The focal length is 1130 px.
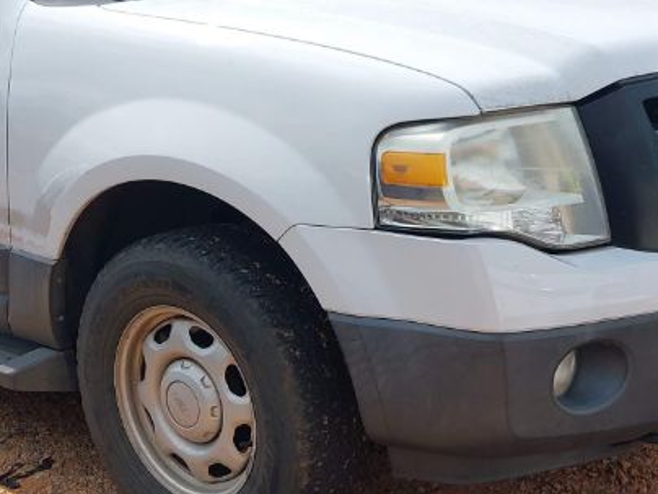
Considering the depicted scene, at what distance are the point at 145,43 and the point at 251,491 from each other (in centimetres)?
117

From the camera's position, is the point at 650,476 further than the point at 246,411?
Yes

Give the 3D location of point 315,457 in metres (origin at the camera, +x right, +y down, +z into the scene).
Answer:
(-0.03, 0.50, 2.70)

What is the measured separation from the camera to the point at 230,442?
2938 millimetres

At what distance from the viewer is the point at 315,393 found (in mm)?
2685

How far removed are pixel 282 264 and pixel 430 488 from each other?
1.06 m

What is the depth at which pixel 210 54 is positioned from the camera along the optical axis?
8.91 ft

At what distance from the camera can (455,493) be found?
11.4ft

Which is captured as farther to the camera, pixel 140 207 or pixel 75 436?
pixel 75 436

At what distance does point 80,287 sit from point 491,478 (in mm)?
1308

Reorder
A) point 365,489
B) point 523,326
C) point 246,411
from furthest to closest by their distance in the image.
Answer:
point 365,489, point 246,411, point 523,326

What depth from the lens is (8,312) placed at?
10.9 feet

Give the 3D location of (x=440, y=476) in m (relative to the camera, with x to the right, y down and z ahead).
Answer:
(0.26, 0.54, 2.67)

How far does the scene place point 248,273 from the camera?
274cm

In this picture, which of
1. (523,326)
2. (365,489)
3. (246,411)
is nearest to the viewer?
(523,326)

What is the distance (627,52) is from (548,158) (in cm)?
36

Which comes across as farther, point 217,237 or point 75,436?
point 75,436

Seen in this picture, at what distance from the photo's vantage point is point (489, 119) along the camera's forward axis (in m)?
2.44

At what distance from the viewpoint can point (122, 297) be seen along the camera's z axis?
116 inches

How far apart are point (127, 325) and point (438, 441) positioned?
3.07 ft

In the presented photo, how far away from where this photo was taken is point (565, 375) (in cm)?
255

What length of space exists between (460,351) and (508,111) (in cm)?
52

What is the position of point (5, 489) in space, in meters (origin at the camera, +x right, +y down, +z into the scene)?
(-1.03, 0.78, 3.51)
